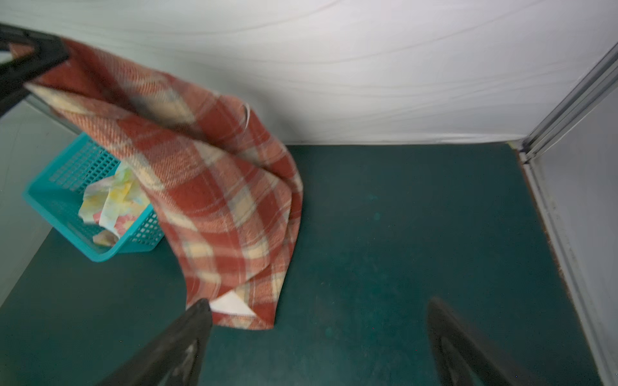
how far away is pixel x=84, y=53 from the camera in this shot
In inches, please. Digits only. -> 6.7
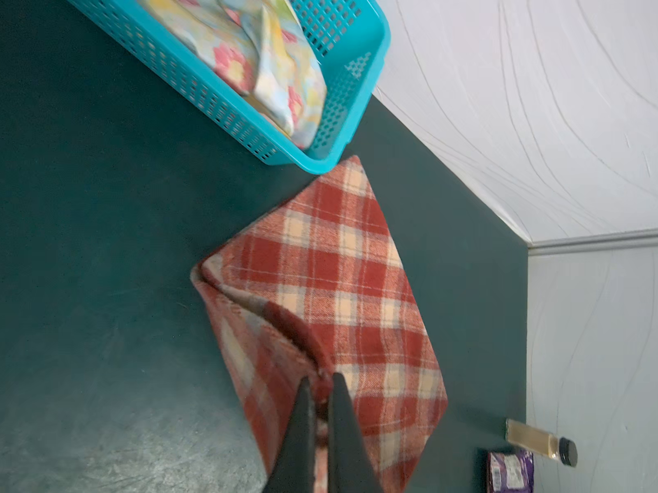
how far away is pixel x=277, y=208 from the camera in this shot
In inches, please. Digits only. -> 13.9
